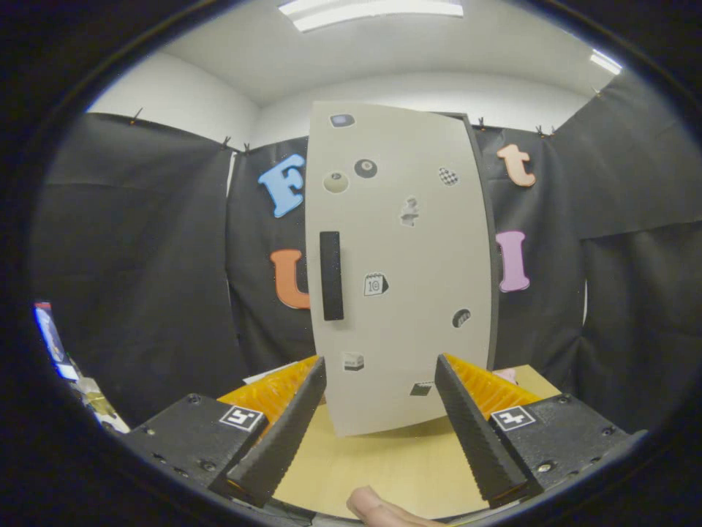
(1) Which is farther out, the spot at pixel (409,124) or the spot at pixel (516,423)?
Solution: spot at pixel (409,124)
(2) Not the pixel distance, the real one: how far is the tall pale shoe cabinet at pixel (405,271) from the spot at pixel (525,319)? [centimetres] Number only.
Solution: 91.8
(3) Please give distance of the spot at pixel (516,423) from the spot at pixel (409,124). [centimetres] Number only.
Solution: 55.4
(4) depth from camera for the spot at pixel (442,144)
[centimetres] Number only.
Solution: 43.0
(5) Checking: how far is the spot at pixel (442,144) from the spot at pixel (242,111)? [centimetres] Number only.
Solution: 222.4
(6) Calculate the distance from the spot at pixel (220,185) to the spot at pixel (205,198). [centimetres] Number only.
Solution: 13.2
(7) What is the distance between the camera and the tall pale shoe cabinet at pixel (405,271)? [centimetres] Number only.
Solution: 40.1
